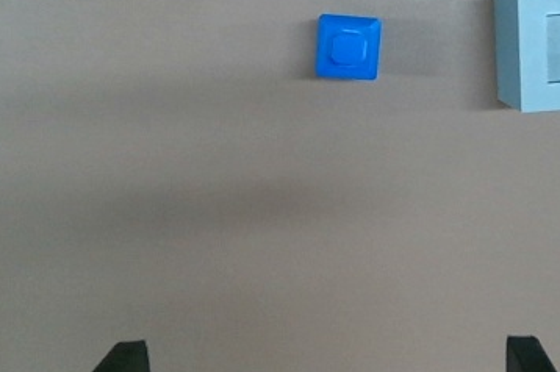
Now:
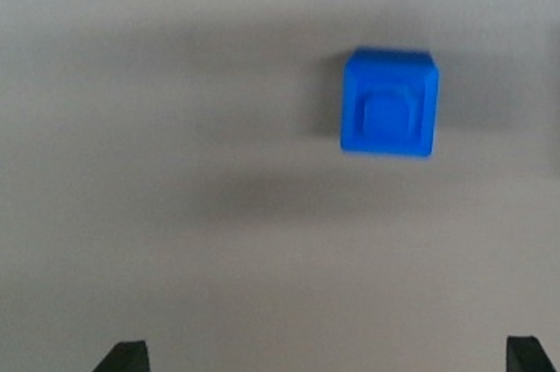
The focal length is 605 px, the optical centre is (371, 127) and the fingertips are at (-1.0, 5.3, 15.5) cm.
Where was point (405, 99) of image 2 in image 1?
[360, 38]
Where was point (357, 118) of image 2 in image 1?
[327, 50]
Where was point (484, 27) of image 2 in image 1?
[415, 1]
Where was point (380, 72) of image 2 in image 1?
[344, 21]
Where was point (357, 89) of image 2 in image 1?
[328, 32]
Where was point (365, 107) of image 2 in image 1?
[333, 42]
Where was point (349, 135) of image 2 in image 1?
[322, 65]
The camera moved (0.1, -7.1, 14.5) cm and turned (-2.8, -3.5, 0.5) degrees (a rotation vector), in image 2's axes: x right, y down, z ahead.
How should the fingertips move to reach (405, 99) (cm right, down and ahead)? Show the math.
Same point in image 1: (360, 38)
Lens distortion: small
Without the rotation = (360, 38) rotated by (2.8, 3.5, -0.5) degrees = (396, 7)
Parallax in y = 7 - 99 = -92 px
Pixels from centre = 7 - 127 = -120 px
Depth = (focal length * move down - pixels from centre * move ahead) / parallax = (605 * (-7.1) - (-120) * 14.5) / (-92) = (-4295.5 - (-1740)) / (-92) = -2555.5 / (-92) = 27.8 cm
Right of the camera = (x - centre x) * depth / focal length = (405 - 371) * 27.8 / 605 = 1.6 cm
Down from the camera = (y - centre y) * depth / focal length = (99 - 127) * 27.8 / 605 = -1.3 cm
From the fingertips = (right, down, depth) - fingertips = (1.6, -1.3, 27.8) - (-1.0, 5.3, 15.5) = (2.6, -6.6, 12.3) cm
Between the fingers? no
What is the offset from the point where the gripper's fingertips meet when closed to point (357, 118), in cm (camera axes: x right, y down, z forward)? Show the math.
Same point in image 1: (327, 50)
Lens distortion: small
Without the rotation = (327, 50) rotated by (2.8, 3.5, -0.5) degrees = (363, 20)
Parallax in y = 20 - 118 = -98 px
Pixels from centre = 20 - 127 = -107 px
Depth = (focal length * move down - pixels from centre * move ahead) / parallax = (605 * (-7.1) - (-107) * 14.5) / (-98) = (-4295.5 - (-1551.5)) / (-98) = -2744 / (-98) = 28.0 cm
Right of the camera = (x - centre x) * depth / focal length = (357 - 371) * 28.0 / 605 = -0.6 cm
Down from the camera = (y - centre y) * depth / focal length = (118 - 127) * 28.0 / 605 = -0.4 cm
From the fingertips = (right, down, depth) - fingertips = (-0.6, -0.4, 28.0) - (-1.0, 5.3, 15.5) = (0.4, -5.7, 12.5) cm
Between the fingers? no
